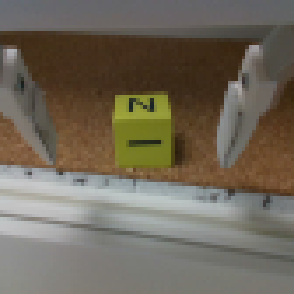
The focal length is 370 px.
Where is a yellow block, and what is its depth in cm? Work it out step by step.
Pixel: (145, 131)
Edges: (143, 96), (143, 166)
Apparent size = 166 - 96 = 70 px
Real size ≈ 4.2 cm
Distance from the camera = focal length · real size / apparent size = 370 · 4.2 / 70 = 22.2 cm
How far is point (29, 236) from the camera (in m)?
0.200
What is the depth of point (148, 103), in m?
0.223
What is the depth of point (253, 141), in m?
0.247
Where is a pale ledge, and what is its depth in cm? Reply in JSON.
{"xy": [148, 183], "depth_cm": 21.9}
